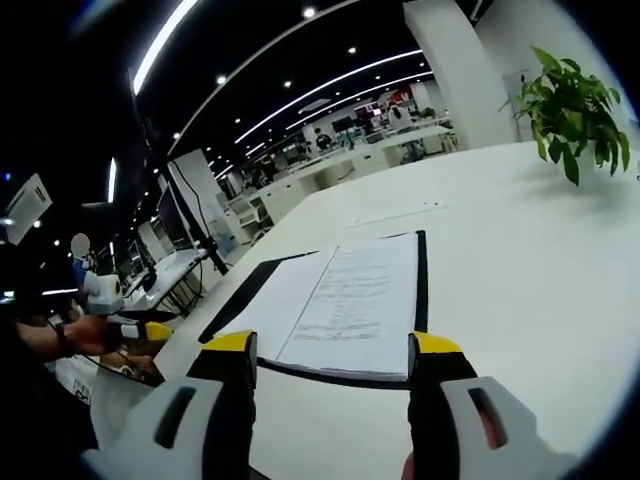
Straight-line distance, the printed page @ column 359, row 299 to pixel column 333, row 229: 13 inches.
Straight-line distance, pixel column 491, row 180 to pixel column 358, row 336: 22 inches.
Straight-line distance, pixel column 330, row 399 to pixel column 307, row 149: 231 inches.
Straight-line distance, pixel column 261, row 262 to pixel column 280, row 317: 13 inches.
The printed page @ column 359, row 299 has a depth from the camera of 12 inches.
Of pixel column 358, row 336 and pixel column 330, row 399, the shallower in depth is pixel column 330, row 399.
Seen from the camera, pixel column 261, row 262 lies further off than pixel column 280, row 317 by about 12 inches.
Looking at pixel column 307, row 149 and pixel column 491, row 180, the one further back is pixel column 307, row 149.
